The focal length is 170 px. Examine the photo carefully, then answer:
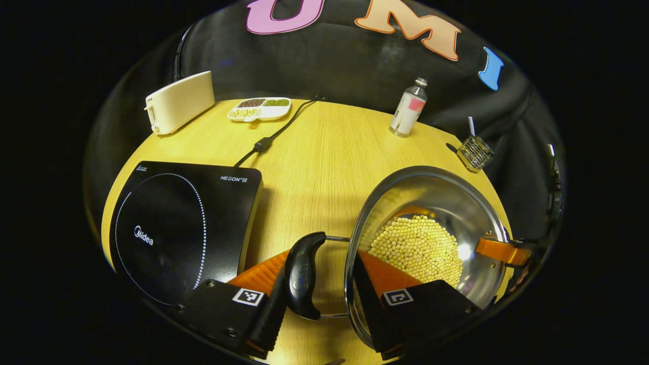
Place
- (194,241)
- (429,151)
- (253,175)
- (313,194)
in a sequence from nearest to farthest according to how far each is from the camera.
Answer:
1. (194,241)
2. (253,175)
3. (313,194)
4. (429,151)

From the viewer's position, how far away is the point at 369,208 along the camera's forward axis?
13.0 centimetres

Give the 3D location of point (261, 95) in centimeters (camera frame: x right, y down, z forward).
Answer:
(-22.2, -36.1, 44.8)

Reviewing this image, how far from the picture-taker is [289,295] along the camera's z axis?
0.079 m

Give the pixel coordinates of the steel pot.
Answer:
[436,203]

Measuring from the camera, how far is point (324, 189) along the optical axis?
0.224m

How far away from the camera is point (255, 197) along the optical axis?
146mm

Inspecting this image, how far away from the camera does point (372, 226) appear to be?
17.4 cm

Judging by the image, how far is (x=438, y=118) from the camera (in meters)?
0.448

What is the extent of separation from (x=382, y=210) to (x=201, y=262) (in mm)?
193

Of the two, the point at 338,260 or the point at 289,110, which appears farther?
the point at 289,110

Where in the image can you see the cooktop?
[177,228]

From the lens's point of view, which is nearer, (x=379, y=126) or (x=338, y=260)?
(x=338, y=260)

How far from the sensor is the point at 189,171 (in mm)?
145

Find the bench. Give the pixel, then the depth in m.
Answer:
[325,152], 0.279 m

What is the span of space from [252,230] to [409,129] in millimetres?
415

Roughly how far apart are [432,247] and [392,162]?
0.190 m

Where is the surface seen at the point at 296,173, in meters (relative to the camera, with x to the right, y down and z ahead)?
(-0.043, -0.022, 0.237)

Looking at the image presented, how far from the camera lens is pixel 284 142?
0.284 m

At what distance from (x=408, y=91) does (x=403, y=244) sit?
1.189 feet
